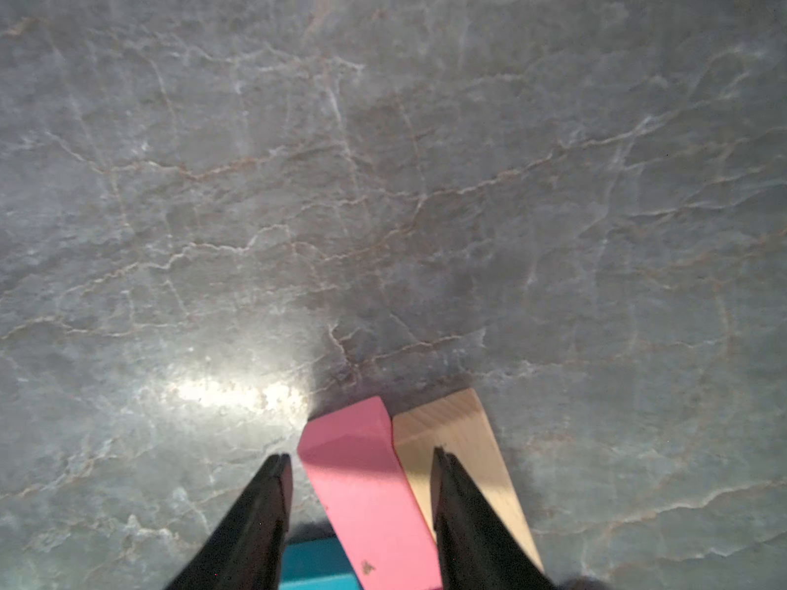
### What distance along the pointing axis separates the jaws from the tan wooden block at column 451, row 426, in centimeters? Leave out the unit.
0.9

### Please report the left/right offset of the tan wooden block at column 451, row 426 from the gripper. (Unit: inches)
right: 1.1

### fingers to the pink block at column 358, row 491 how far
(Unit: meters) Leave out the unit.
0.006

